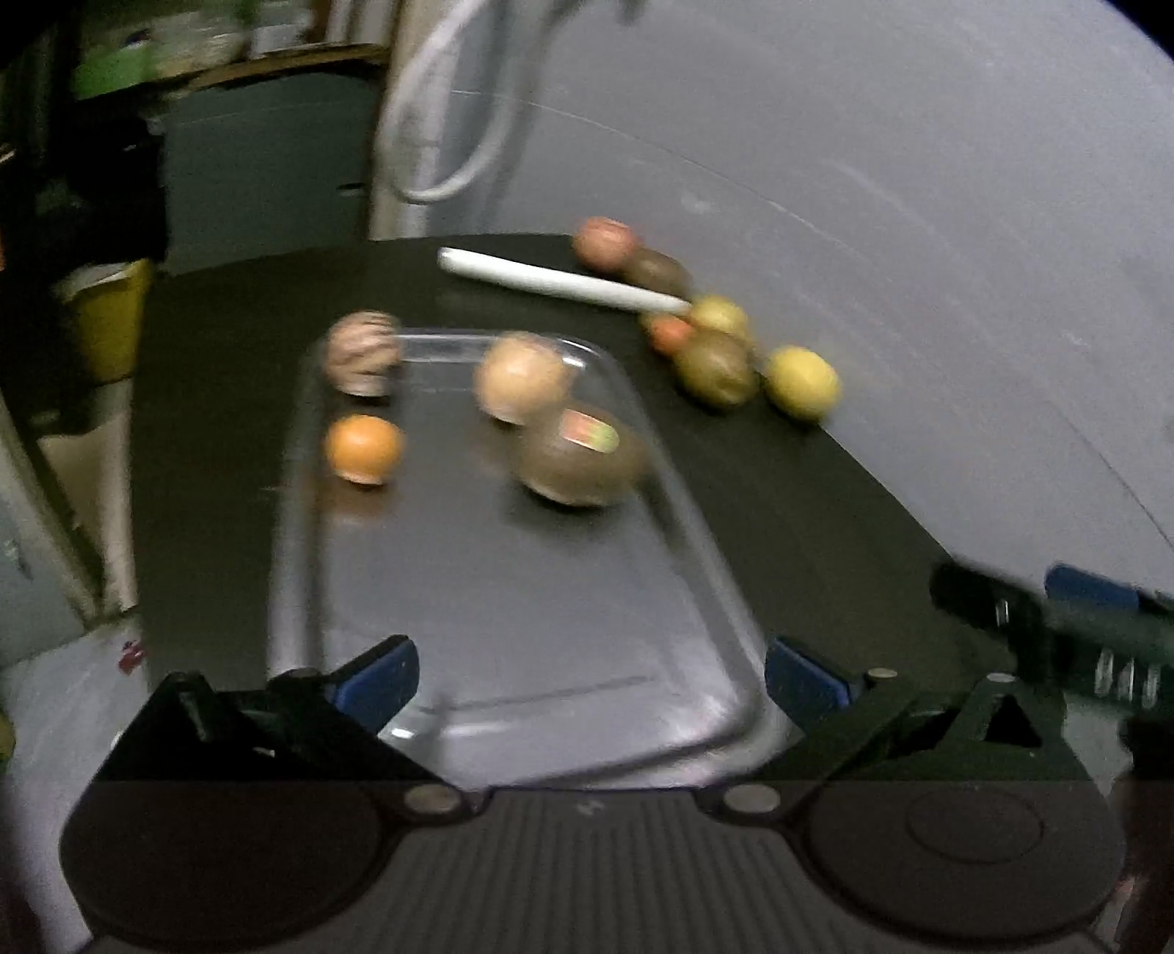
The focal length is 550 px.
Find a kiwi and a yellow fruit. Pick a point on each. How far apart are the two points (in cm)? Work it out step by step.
Kiwi: at (577, 455), depth ≈ 24.7 cm
Yellow fruit: at (800, 382), depth ≈ 38.3 cm
Difference across the image ≈ 17.7 cm
Depth difference = 38.3 - 24.7 = 13.6 cm
Distance = √(difference across the image² + depth difference²) = √(17.7² + 13.6²) = 22.3 cm
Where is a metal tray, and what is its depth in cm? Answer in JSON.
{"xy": [593, 647], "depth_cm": 23.1}
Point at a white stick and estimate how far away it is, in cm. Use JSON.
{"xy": [462, 263], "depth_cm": 41.5}
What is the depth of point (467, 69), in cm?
55.4
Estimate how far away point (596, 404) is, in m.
0.35
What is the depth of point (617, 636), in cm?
23.8
